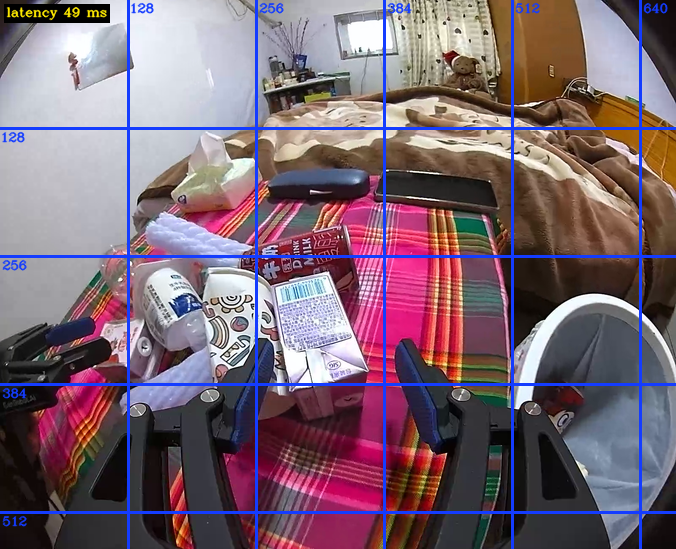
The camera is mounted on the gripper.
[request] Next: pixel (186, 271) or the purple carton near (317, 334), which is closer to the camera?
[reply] purple carton near (317, 334)
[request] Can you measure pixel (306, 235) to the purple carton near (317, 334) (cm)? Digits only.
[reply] 8.7
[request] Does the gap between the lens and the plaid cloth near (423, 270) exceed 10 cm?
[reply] yes
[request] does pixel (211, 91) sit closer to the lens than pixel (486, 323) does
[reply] no
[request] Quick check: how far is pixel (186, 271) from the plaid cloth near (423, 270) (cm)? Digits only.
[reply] 20.1
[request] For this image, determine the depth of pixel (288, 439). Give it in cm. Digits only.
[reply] 13.4
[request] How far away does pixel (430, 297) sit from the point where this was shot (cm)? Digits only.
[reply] 19.2
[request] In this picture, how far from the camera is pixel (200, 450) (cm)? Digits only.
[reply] 5.1
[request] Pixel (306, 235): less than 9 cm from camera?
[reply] no
